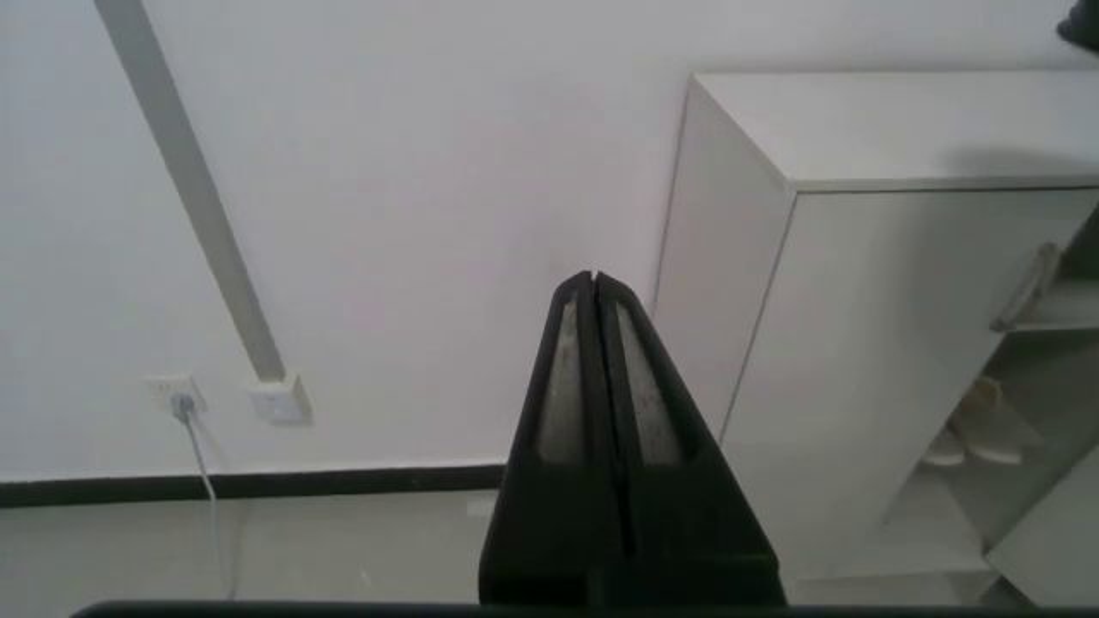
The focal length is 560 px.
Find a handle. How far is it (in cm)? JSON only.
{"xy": [1036, 285], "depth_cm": 41.8}
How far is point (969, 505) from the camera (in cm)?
79.3
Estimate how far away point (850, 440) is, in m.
0.534
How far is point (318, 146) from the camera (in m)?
0.576
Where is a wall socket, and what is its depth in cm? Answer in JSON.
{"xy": [165, 385], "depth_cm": 77.8}
